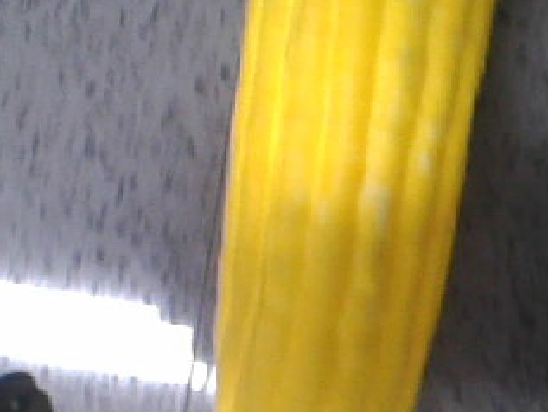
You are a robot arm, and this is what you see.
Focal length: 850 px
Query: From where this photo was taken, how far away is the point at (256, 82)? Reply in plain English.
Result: That's 16.5 cm.
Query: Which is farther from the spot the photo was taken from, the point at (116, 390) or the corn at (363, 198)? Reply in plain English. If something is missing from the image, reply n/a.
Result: The point at (116, 390) sits farther back.
